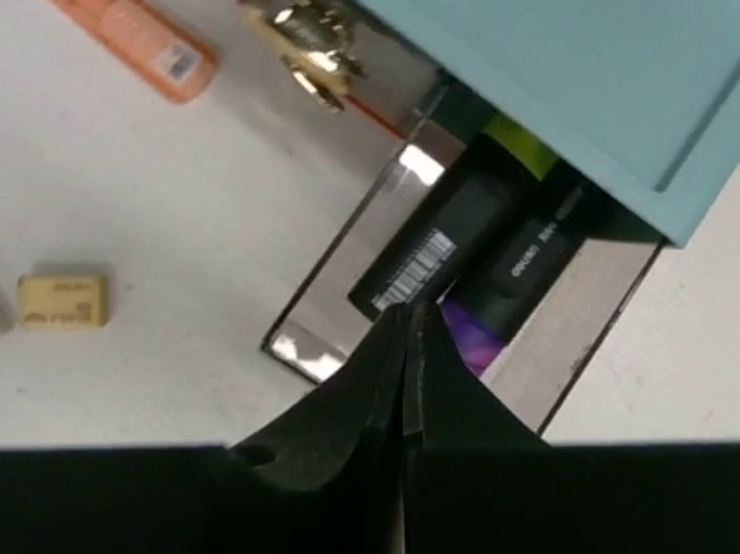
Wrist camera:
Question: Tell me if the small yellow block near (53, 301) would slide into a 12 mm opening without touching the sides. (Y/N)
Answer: N

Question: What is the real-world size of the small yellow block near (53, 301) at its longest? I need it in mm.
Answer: 35 mm

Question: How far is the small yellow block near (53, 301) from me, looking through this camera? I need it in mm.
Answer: 297 mm

